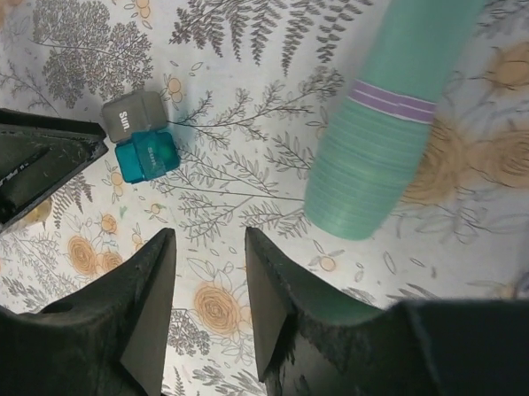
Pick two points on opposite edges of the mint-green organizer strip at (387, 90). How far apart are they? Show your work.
Real size ≈ 3.4 cm
Edge pixels: (357, 77), (435, 111)
Apparent size = √((435 - 357)² + (111 - 77)²) = 85 px
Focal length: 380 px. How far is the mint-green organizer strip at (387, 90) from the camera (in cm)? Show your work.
Distance from the camera = focal length × real size / apparent size = 380 × 3.4 / 85 = 15.2 cm
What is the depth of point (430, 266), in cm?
19.9
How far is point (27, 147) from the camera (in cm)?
23.9
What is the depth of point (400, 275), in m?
0.208
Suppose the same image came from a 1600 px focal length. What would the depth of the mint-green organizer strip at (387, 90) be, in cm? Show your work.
Distance from the camera = focal length × real size / apparent size = 1600 × 3.4 / 85 = 64.0 cm
